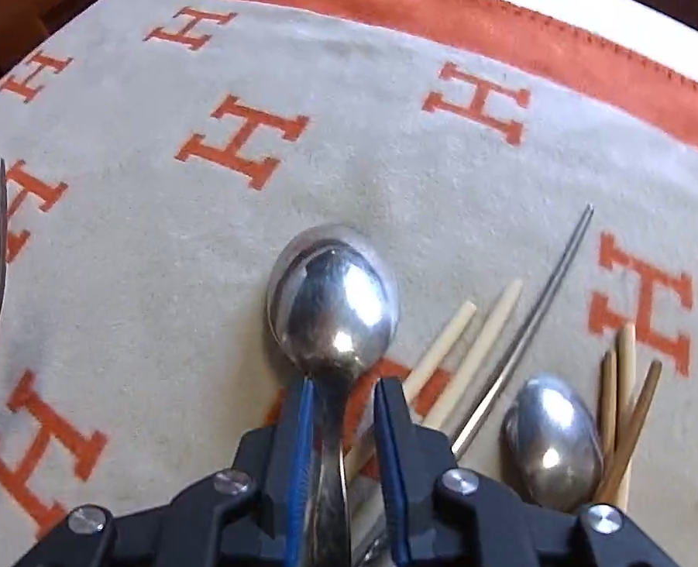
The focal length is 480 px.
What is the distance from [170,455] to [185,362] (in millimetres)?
30

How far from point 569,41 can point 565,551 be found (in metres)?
0.268

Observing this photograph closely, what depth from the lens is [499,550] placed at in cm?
6.2

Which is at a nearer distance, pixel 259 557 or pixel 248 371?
pixel 259 557

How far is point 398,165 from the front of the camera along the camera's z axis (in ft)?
0.592

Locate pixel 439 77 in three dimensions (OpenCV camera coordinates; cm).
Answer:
(4.4, -9.8, 20.9)

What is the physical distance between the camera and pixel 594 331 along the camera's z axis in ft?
0.477

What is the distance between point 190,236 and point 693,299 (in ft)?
0.640

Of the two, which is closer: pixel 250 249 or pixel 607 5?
pixel 250 249

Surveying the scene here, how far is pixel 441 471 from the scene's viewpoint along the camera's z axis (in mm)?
86

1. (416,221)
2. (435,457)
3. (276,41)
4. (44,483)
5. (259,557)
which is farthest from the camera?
(276,41)

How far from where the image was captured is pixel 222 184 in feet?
0.582

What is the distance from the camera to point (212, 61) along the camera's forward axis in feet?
0.720

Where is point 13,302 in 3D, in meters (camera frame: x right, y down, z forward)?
(-0.132, 0.009, 0.152)

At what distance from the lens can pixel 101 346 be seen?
0.474 ft

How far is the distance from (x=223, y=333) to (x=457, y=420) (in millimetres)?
77

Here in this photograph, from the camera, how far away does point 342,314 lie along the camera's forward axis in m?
0.133

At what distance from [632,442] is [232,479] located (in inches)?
4.53

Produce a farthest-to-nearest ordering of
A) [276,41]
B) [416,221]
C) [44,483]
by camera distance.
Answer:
[276,41] > [416,221] > [44,483]

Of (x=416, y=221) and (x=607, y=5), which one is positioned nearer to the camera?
(x=416, y=221)

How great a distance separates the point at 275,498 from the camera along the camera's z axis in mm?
77

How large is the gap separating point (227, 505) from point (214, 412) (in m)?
0.064

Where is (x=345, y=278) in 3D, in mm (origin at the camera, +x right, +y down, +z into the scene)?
(-1, -1, 139)
